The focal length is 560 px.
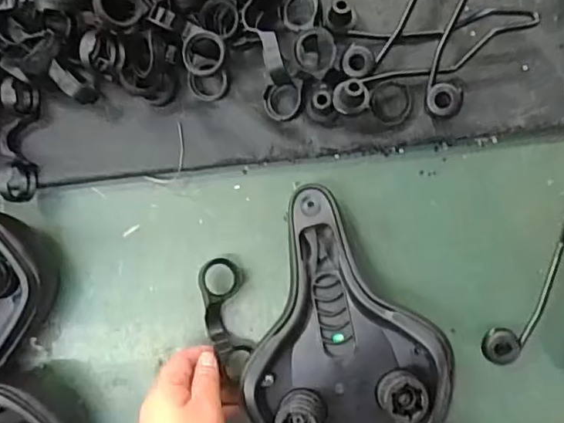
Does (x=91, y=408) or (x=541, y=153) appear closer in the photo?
(x=541, y=153)

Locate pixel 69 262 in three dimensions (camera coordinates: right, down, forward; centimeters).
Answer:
(-22.5, 5.4, 60.1)

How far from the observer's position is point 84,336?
59.1cm

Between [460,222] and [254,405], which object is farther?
[460,222]

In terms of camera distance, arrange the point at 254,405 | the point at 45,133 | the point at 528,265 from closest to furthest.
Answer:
the point at 254,405 → the point at 528,265 → the point at 45,133

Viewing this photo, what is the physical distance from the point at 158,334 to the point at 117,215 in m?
0.131

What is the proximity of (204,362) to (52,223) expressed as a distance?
0.230 meters

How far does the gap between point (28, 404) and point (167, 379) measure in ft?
0.476

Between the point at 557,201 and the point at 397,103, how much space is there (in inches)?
7.23

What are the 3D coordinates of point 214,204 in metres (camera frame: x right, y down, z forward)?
(-0.070, -0.007, 0.581)

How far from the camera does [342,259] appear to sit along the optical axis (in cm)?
50.7

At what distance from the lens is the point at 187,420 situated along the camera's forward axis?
0.453m

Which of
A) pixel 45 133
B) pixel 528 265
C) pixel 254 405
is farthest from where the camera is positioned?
pixel 45 133

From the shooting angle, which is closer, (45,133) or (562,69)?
(562,69)

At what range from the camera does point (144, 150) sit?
1.921ft

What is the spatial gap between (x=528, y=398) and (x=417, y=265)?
16.6 cm

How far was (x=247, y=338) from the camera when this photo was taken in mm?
563

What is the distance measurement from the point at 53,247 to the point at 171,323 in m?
0.148

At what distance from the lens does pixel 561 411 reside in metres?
0.525

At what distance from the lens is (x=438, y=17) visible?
538mm

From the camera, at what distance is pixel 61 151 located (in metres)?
0.595

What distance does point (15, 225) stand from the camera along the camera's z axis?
1.811ft

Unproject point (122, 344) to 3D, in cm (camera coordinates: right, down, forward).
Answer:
(-16.5, 13.8, 58.4)
